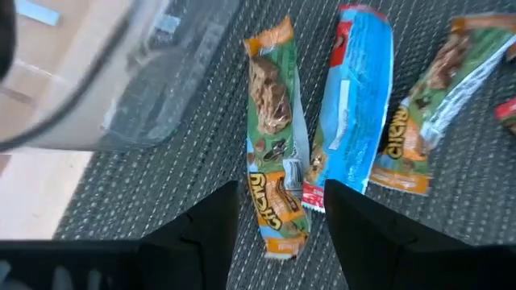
Which way should I jog the tool to line it up with the blue-and-white bar @ (355, 105), left or right?
A) right
B) left
A) right
Are you pointing at the orange-and-green chewy bar @ (274, 181) closely enough that the miss is under 29 millimetres?
A) No
B) Yes
B) Yes
Along the direction of approach, how far does the blue-and-white bar @ (355, 105) lie ahead of the tips?
A) 56 millimetres
B) 96 millimetres
C) 164 millimetres
D) 281 millimetres
A) 56 millimetres
How far must I push the gripper forward so the fingertips line up with the orange-and-green chewy bar @ (274, 181)?
A) 53 millimetres
B) 83 millimetres
C) 33 millimetres
C) 33 millimetres
What vertical correction in the tool frame aligns the tool tip with the blue-and-white bar @ (355, 105)?
A) up: 26 millimetres
B) down: 26 millimetres
A) up: 26 millimetres
